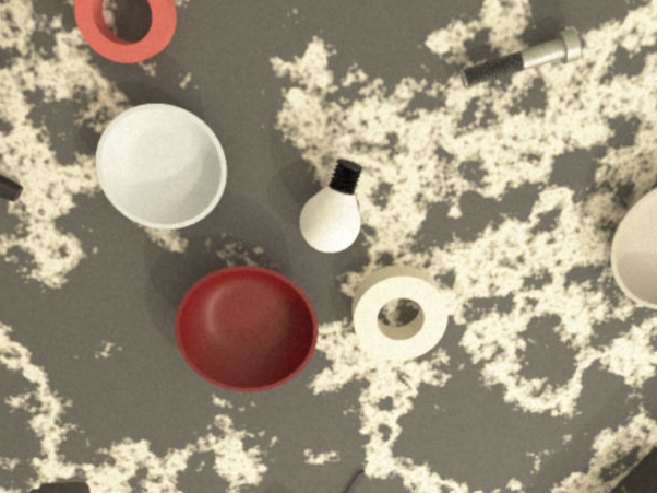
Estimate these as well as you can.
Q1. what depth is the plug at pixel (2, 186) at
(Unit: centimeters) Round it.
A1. 40 centimeters.

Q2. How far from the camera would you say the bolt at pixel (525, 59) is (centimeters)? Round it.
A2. 38 centimeters.

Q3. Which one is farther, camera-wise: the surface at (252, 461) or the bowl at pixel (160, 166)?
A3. The surface at (252, 461).

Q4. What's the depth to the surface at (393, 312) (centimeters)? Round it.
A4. 45 centimeters.

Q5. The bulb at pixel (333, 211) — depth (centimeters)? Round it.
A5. 39 centimeters.

